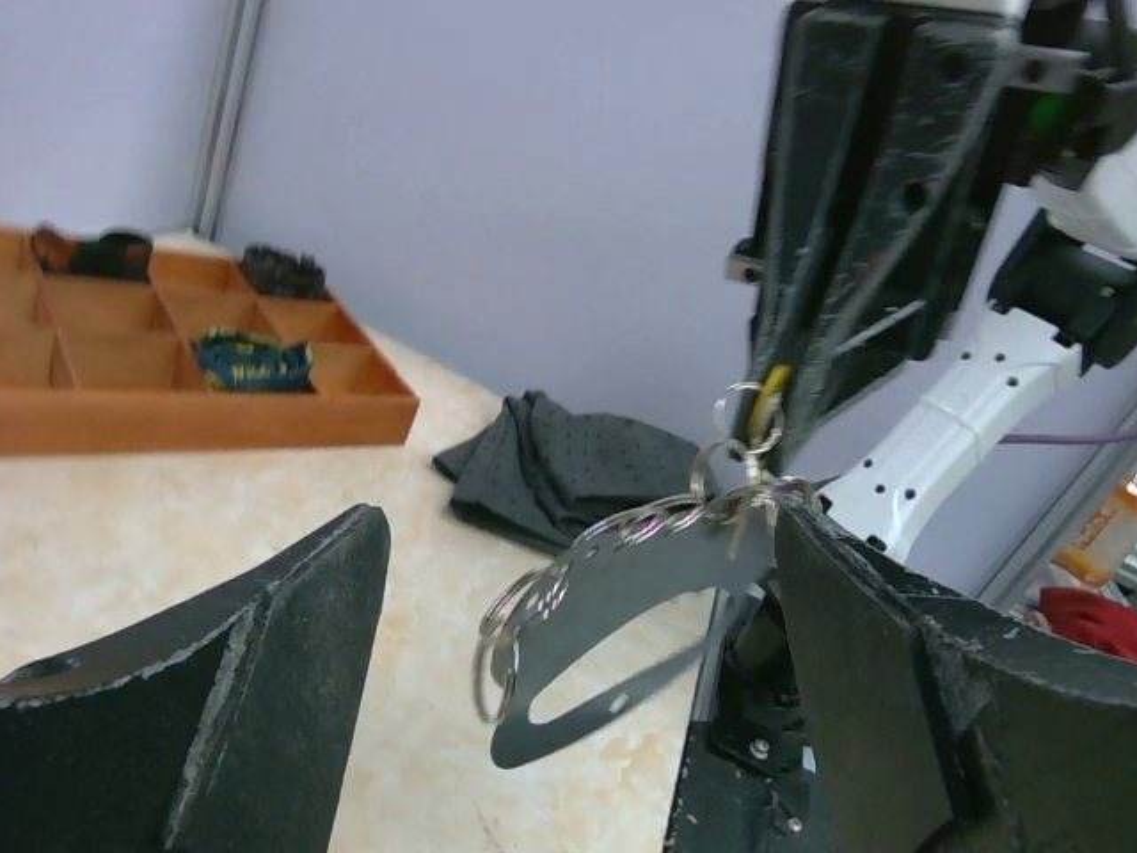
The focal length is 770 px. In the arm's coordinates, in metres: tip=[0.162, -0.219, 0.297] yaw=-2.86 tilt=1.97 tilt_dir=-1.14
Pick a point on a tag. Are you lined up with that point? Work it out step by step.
Tag: at (775, 379)
Where the gripper would land if lowered vertically: below the image
Gap right in the image ≈ 0.047 m
Gap up in the image ≈ 0.064 m
Image right, in the arm's axes = (cos(yaw), sin(yaw)) = (cos(-2.86), sin(-2.86)) = (-0.961, -0.278)
Image up, in the arm's axes = (-sin(yaw), cos(yaw)) = (0.278, -0.961)
Move = gap right × image right + gap up × image up = 0.047 × (-0.961, -0.278) + 0.064 × (0.278, -0.961) = (-0.027, -0.075) m
New position = tip + move = (0.162, -0.219) + (-0.027, -0.075) = (0.135, -0.294) m
Distance to move = √((-0.027)² + (-0.075)²) = 0.080 m
Lined up (within 0.02 m)? 0.080 ≥ 0.02, so no
